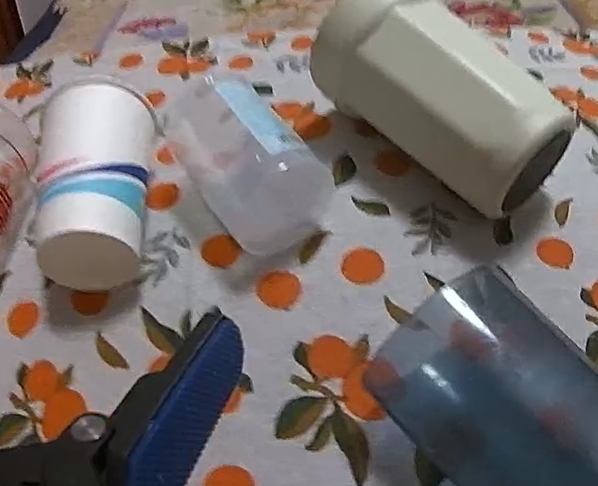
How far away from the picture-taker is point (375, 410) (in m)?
0.200

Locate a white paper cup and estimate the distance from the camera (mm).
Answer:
[92,184], 215 mm

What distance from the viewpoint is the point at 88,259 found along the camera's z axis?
21.9 cm

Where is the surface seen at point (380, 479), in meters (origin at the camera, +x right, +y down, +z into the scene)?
(0.026, 0.092, 0.181)

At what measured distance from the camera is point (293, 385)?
0.687ft

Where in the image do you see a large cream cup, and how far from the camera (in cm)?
(440, 96), 22.8 cm

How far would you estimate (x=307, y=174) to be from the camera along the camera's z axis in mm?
229

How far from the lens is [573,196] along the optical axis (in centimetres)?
26.6

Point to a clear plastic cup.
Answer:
[248, 168]

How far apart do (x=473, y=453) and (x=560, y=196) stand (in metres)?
0.185

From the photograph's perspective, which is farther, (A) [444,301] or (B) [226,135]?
(B) [226,135]

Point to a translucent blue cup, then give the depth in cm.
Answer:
[513,415], 13.6 cm

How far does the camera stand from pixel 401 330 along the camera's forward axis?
0.159 metres

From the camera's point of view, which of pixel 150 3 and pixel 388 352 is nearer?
pixel 388 352

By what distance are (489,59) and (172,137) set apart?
0.166m

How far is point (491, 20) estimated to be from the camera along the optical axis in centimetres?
94.9

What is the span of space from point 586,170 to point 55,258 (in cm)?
30.3

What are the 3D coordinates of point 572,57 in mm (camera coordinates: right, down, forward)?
(227, -156, 363)

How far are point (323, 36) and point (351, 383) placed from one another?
179 millimetres

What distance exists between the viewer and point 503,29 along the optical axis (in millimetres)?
391

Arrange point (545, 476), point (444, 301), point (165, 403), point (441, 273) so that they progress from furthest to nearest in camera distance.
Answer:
point (441, 273)
point (444, 301)
point (545, 476)
point (165, 403)
